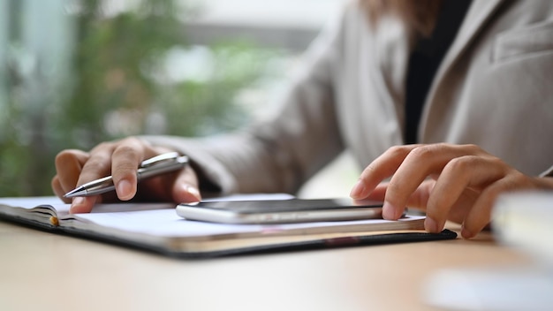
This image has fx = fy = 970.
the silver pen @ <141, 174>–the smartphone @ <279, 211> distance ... 0.149 m
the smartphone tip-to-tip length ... 0.129 m
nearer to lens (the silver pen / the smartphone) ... the smartphone
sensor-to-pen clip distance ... 0.740 m
